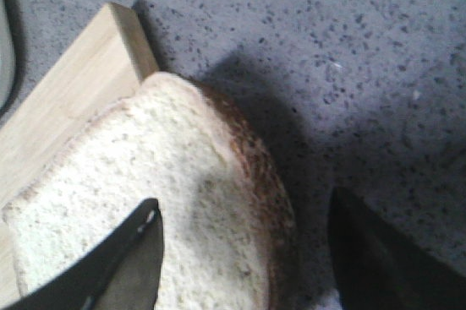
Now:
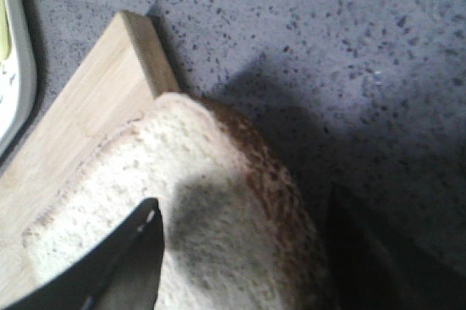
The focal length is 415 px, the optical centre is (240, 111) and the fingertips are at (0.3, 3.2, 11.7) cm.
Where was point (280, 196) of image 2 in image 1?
[256, 159]
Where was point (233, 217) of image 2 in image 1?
[216, 178]
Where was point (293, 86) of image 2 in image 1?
[267, 73]
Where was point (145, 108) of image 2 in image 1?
[134, 88]
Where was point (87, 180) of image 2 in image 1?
[75, 153]
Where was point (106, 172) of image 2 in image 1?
[94, 145]
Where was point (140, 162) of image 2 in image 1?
[130, 135]
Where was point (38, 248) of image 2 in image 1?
[19, 221]
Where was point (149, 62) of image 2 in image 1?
[135, 49]
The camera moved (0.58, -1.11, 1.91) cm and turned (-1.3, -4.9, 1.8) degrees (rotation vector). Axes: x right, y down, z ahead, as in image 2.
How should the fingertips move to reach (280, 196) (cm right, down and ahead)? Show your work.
In image 1: (256, 159)
Lens distortion: small
With the camera's turn undone = (256, 159) rotated by (1.3, 4.9, -1.8) degrees = (293, 149)
Shift in y = 149 - 196 = -47 px
Pixels from centre = 149 - 111 = 38 px
Depth = (focal length * move down - pixels from centre * move ahead) / shift = (415 * (-1.11) - 38 * 1.91) / (-47) = (-460.65 - 72.58) / (-47) = -533.23 / (-47) = 11.3 cm
Right of the camera = (x - centre x) * depth / focal length = (280 - 240) * 11.3 / 415 = 1.1 cm
Down from the camera = (y - centre y) * depth / focal length = (196 - 111) * 11.3 / 415 = 2.3 cm
Offset = (right, down, depth) - fingertips = (1.1, 2.3, 11.3) - (0.3, 3.2, 11.7) = (0.8, -0.9, -0.4) cm
Between the fingers? yes
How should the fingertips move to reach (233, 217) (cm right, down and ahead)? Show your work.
In image 1: (216, 178)
Lens distortion: small
With the camera's turn undone = (216, 178) rotated by (1.3, 4.9, -1.8) degrees = (253, 168)
Shift in y = 168 - 217 = -49 px
Pixels from centre = 168 - 111 = 57 px
Depth = (focal length * move down - pixels from centre * move ahead) / shift = (415 * (-1.11) - 57 * 1.91) / (-49) = (-460.65 - 108.87) / (-49) = -569.52 / (-49) = 11.6 cm
Right of the camera = (x - centre x) * depth / focal length = (233 - 240) * 11.6 / 415 = -0.2 cm
Down from the camera = (y - centre y) * depth / focal length = (217 - 111) * 11.6 / 415 = 3.0 cm
Offset = (right, down, depth) - fingertips = (-0.2, 3.0, 11.6) - (0.3, 3.2, 11.7) = (-0.5, -0.2, -0.1) cm
Between the fingers? yes
